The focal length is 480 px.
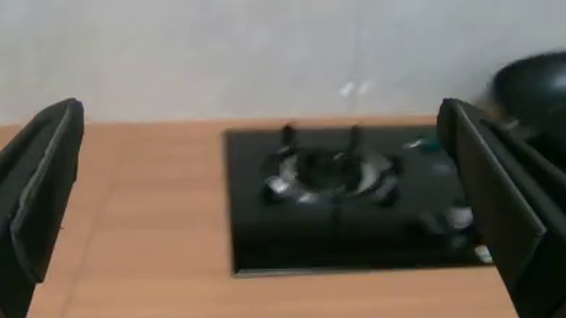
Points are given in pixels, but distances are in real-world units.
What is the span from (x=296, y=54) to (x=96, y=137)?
0.455 m

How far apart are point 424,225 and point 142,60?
2.095 ft

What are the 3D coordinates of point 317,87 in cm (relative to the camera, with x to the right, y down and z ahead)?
(7.4, -16.3, 108.0)

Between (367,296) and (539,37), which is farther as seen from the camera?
(539,37)

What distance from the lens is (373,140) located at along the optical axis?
3.018 feet

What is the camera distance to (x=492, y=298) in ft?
1.962

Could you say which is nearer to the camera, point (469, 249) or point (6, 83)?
point (469, 249)

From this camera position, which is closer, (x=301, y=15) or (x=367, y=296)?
(x=367, y=296)

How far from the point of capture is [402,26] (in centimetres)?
104.8

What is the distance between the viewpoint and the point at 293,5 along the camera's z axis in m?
0.976

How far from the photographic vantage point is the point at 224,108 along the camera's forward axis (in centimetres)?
105.7

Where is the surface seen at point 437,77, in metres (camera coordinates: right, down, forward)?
(0.351, -0.190, 1.127)

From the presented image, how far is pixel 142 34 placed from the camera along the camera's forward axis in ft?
3.094

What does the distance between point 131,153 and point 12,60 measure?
0.360m

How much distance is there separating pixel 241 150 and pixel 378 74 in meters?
0.412

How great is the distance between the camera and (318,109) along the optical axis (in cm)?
110.7

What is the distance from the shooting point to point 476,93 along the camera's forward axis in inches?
45.21

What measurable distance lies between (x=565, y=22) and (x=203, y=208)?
0.929 metres

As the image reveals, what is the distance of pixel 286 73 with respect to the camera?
1.047 m

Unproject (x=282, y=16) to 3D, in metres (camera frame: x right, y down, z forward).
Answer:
(-0.003, -0.300, 0.983)

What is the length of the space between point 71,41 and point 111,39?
8.0cm
